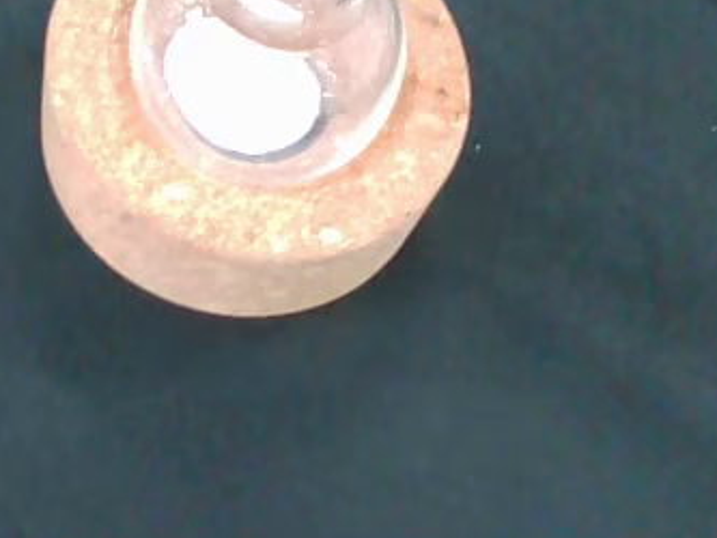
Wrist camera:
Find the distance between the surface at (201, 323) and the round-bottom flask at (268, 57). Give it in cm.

The distance is about 5.4 cm.

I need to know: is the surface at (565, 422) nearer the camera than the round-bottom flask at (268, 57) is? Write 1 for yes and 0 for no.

0

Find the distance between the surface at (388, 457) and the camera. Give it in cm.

Roughly 24.7 cm from the viewpoint.

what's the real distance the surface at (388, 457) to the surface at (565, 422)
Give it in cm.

It comes to 3.7 cm.

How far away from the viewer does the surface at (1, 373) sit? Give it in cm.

23.3 cm.

